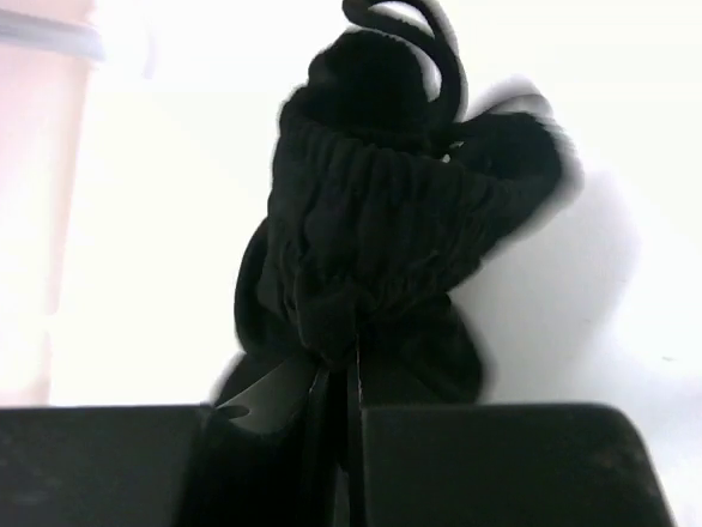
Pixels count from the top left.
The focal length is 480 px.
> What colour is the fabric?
The fabric is black.
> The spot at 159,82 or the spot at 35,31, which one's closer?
The spot at 35,31 sits closer.
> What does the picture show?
A gripper holds a bunched-up piece of dark, gathered fabric with a loop at the top, above a bright white surface.
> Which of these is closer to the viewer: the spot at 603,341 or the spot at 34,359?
The spot at 603,341 is the nearer one.
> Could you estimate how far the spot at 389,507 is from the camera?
The spot at 389,507 sits about 3.0 cm away.
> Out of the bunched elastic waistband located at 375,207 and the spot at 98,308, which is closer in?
Pretty sure it's the bunched elastic waistband located at 375,207.
